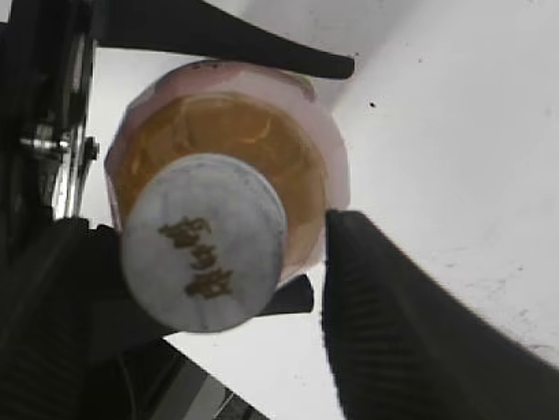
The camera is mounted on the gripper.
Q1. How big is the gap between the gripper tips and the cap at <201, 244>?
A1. about 0.8 centimetres

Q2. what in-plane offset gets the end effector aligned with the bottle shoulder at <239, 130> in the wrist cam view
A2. right by 0.8 centimetres / up by 1.1 centimetres

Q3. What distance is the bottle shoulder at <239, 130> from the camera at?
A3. about 14.8 centimetres

